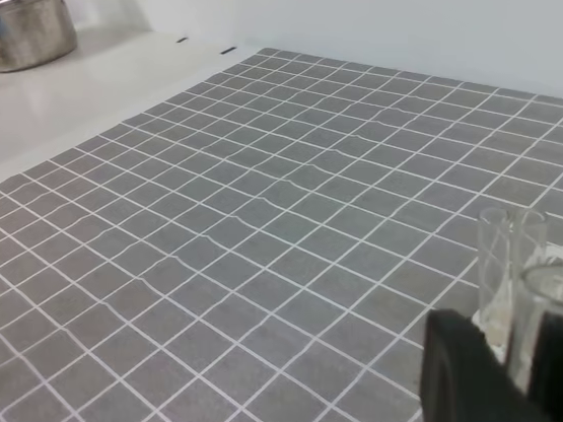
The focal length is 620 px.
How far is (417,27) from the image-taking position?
0.80 m

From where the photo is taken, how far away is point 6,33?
1114mm

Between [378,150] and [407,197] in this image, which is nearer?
[407,197]

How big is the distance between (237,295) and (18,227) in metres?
0.28

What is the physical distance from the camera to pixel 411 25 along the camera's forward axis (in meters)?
0.81

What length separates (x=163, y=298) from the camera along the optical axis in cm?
51.4

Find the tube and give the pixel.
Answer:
(529,324)

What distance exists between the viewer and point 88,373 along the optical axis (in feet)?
1.49

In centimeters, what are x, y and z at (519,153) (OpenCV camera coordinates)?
(23.8, -5.7, 62.8)

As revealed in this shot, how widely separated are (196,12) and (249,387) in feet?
2.72

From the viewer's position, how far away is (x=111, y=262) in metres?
0.57

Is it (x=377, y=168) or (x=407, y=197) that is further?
(x=377, y=168)

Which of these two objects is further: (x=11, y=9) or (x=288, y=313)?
(x=11, y=9)

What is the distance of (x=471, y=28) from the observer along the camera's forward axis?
75.2 cm

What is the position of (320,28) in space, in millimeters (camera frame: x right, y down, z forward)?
(56, -266, 915)

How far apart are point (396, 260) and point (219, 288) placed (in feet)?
0.49

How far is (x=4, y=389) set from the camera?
1.485ft

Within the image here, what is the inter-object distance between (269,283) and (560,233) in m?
0.24
